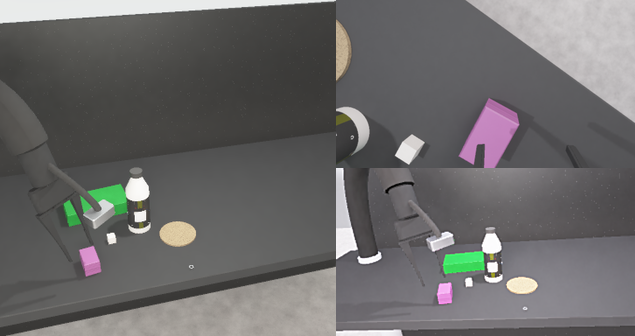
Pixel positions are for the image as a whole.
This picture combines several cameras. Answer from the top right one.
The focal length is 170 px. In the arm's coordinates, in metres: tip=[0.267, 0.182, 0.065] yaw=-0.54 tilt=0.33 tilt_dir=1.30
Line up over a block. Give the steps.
Block: pixel (491, 133)
Going straight down, the gripper lands at: (517, 112)
Gap right in the picture ≈ -0.026 m
Gap up in the picture ≈ -0.010 m
Picture right, in the arm's axes = (cos(yaw), sin(yaw)) = (cos(-0.54), sin(-0.54)) = (0.858, -0.514)
Picture up, in the arm's axes = (-sin(yaw), cos(yaw)) = (0.514, 0.858)
Move = gap right * picture right + gap up * picture up = -0.026 * (0.858, -0.514) + (-0.010) * (0.514, 0.858) = (-0.027, 0.005) m
Goal = tip + move = (0.267, 0.182) + (-0.027, 0.005) = (0.240, 0.187) m
Distance to move = sqrt((-0.027)^2 + 0.005^2) = 0.027 m
Lined up already (within 0.02 m)? 0.027 >= 0.02, so no
